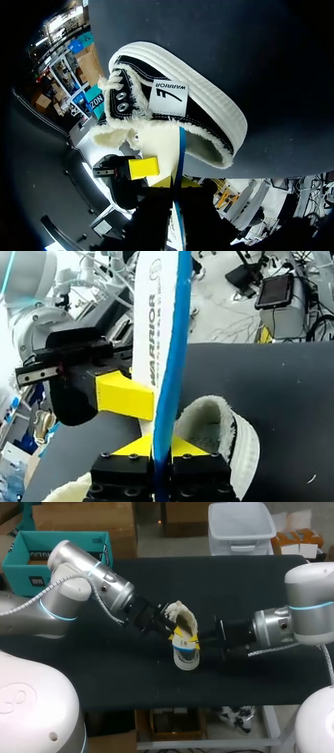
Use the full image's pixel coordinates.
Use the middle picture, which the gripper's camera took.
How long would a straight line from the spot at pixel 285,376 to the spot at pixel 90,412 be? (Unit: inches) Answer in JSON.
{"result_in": 8}
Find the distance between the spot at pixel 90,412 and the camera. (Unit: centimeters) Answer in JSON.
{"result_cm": 21}
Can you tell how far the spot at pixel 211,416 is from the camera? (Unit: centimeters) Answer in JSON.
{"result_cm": 17}
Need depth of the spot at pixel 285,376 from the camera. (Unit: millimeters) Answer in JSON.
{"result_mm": 176}
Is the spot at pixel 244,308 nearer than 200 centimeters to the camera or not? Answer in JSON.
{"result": true}
